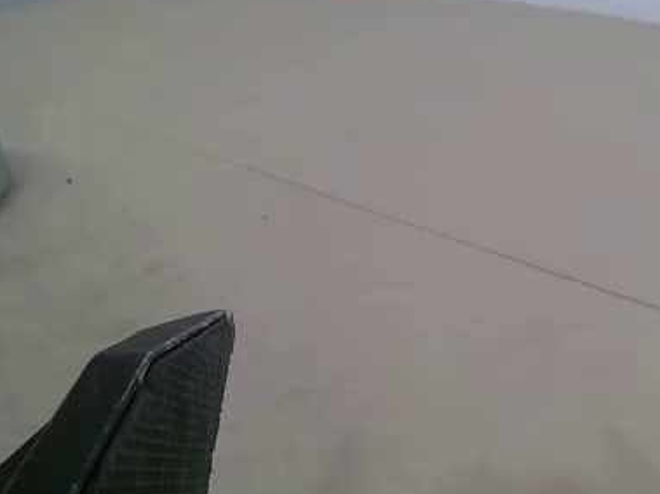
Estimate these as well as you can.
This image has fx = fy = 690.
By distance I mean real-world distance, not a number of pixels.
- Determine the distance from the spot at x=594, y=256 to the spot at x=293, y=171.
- 159 millimeters or so.
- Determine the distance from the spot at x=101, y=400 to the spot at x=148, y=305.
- 204 millimeters or so.
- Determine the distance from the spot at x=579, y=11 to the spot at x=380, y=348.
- 431 millimeters or so.
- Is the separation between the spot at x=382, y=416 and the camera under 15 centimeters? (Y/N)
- N
